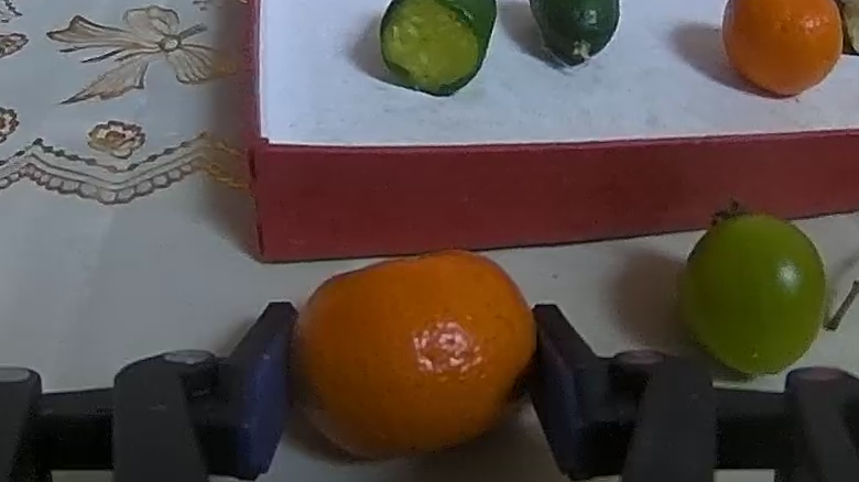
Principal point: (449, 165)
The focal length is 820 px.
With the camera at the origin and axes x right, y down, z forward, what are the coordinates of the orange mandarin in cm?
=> -0.1, 3.6, 12.2
